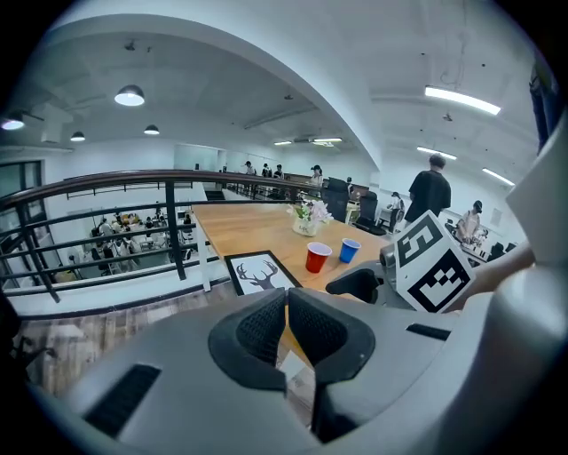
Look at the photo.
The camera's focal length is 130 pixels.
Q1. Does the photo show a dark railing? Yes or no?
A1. yes

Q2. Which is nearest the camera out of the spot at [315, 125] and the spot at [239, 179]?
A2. the spot at [239, 179]

